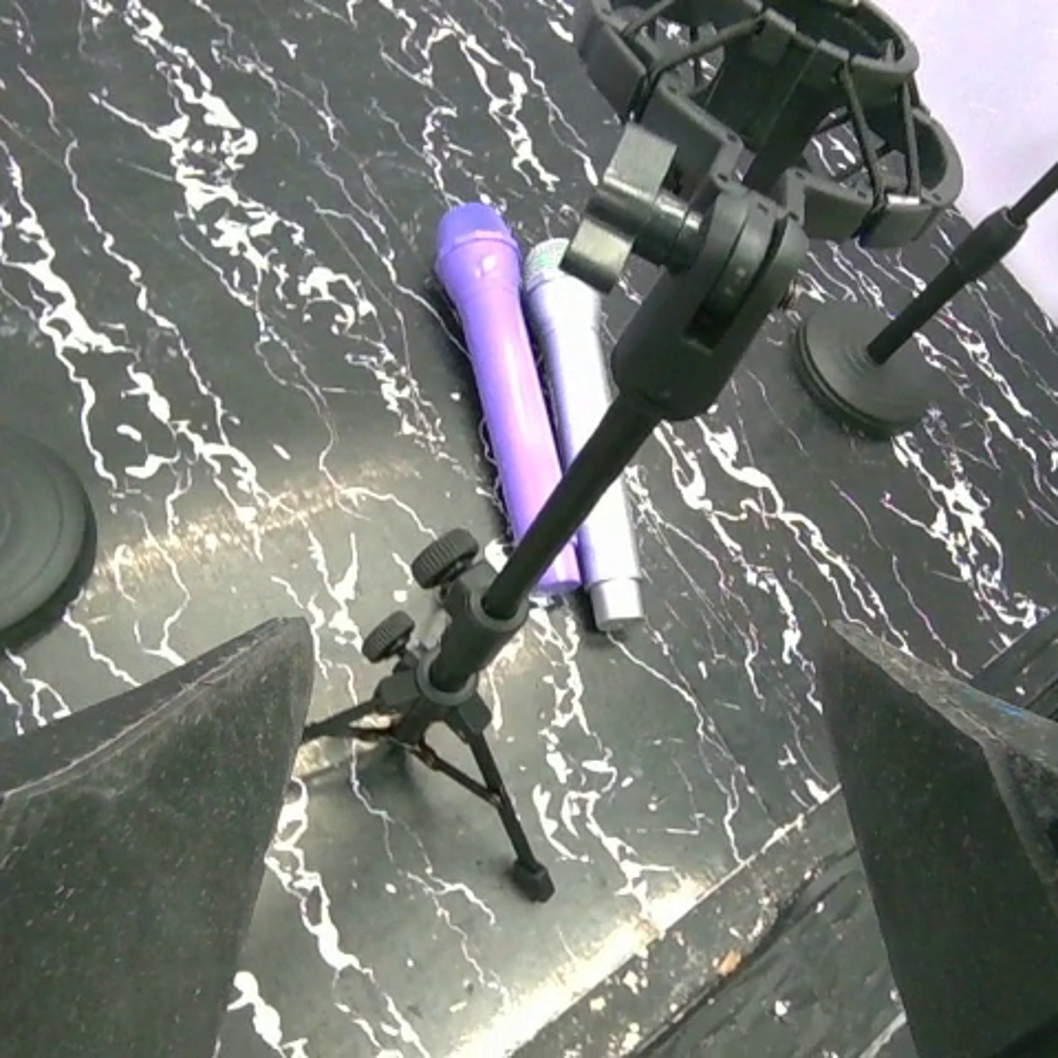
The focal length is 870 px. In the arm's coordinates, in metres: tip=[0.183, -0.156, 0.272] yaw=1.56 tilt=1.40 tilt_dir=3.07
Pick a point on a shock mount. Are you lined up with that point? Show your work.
Shock mount: pixel (768, 91)
Where the gripper would land if it went straight down: (344, 864)
Offset right in the picture ≈ 0.027 m
Offset up in the picture ≈ 0.108 m
Picture right, in the arm's axes = (cos(yaw), sin(yaw)) = (cos(1.56), sin(1.56)) = (0.011, 1.000)
Picture up, in the arm's axes = (-sin(yaw), cos(yaw)) = (-1.000, 0.011)
Move = offset right * picture right + offset up * picture up = 0.027 * (0.011, 1.000) + 0.108 * (-1.000, 0.011) = (-0.108, 0.028) m
Target = tip + move = (0.183, -0.156) + (-0.108, 0.028) = (0.075, -0.128) m
Distance to move = sqrt((-0.108)^2 + 0.028^2) = 0.112 m
Lined up (within 0.02 m)? 0.112 >= 0.02, so no
